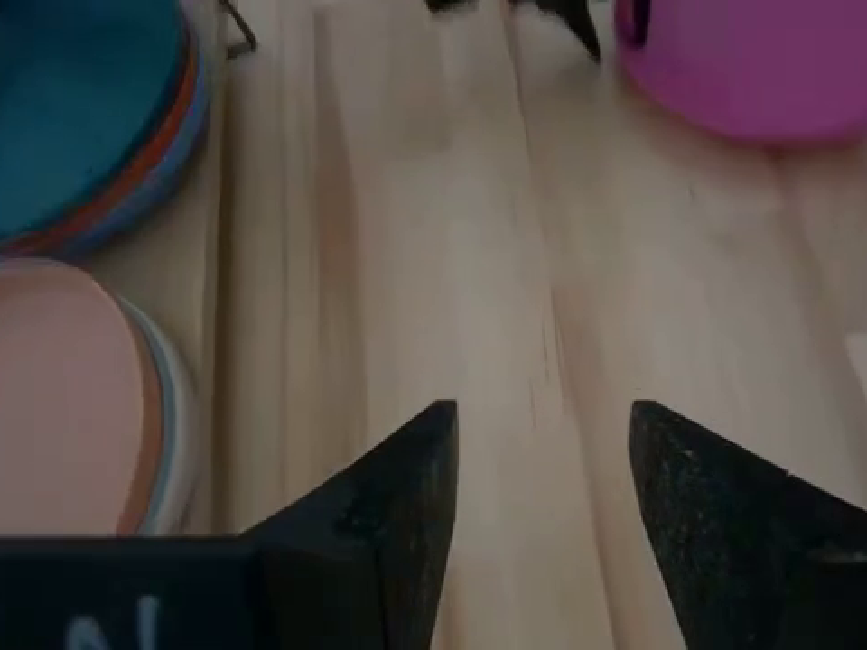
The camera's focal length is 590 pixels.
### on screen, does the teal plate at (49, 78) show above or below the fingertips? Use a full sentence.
The teal plate at (49, 78) appears above the fingertips in the image.

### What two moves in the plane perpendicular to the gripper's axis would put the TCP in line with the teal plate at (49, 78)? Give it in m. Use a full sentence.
In the tool frame, pointing the fingers straight at the teal plate at (49, 78) calls for a shift of 0.27m left and 0.08m up.

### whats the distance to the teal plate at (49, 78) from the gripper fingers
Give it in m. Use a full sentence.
The distance from the fingertips to the teal plate at (49, 78) is 0.39m.

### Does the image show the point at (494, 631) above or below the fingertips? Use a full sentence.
In the image, the point at (494, 631) is below the fingertips.

